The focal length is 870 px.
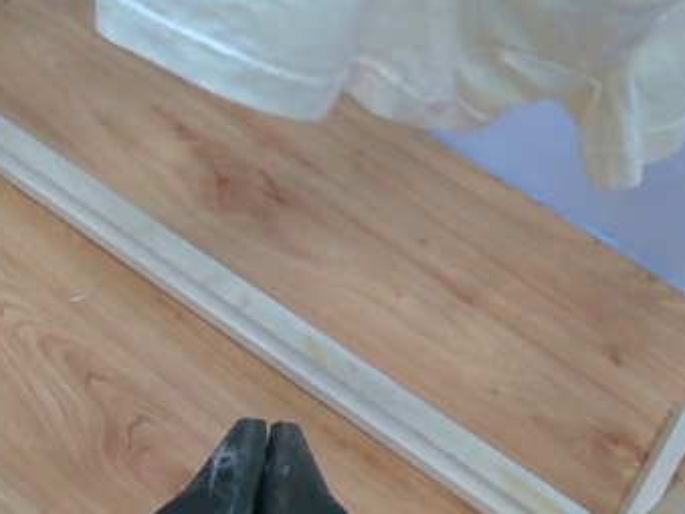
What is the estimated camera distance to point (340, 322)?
0.55 meters

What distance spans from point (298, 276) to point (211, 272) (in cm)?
8.2

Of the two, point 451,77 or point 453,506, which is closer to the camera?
point 451,77

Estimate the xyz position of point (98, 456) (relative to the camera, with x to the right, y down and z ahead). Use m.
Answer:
(-0.133, 0.108, 0.458)

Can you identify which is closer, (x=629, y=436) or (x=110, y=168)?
(x=629, y=436)

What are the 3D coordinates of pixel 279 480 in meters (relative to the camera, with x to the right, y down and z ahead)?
(-0.008, 0.029, 0.111)

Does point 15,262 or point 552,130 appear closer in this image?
point 15,262

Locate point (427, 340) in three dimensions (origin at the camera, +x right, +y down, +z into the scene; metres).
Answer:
(0.053, 0.054, 0.552)

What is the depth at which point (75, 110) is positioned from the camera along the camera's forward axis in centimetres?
62.7

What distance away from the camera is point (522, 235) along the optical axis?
2.068 ft

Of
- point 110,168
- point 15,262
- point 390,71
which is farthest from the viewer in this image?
point 110,168

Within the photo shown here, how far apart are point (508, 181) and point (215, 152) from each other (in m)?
0.22

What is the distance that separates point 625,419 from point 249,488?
0.48 metres

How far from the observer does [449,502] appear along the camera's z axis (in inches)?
18.90

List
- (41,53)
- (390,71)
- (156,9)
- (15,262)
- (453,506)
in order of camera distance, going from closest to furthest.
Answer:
(156,9) < (390,71) < (453,506) < (15,262) < (41,53)

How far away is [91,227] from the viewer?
0.54 metres

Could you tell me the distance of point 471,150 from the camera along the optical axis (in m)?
0.67

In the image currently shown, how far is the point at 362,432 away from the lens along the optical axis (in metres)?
0.50

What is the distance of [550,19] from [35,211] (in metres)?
0.38

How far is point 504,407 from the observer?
531 millimetres

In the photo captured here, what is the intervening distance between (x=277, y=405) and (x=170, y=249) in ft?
0.36

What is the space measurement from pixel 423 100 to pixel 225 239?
272mm

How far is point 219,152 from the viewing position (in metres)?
0.63
